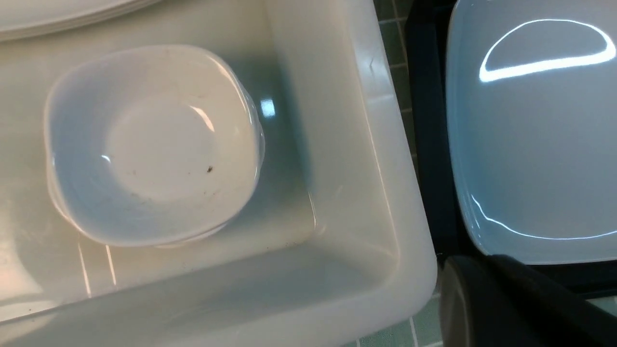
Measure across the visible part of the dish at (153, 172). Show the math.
Physical size: about 12.3 cm
Edge pixels: (148, 46), (161, 244)
Size in pixels = sqrt((161 - 148)^2 + (244 - 46)^2) = 198 px
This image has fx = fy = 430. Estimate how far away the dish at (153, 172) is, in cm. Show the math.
Distance = focal length * physical size / size in pixels = 430 * 12.3 / 198 = 26.7 cm
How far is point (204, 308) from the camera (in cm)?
24.5
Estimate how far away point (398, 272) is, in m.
0.216
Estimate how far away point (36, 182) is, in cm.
32.6
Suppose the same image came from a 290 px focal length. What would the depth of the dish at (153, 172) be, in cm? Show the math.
Distance = focal length * physical size / size in pixels = 290 * 12.3 / 198 = 18.0 cm
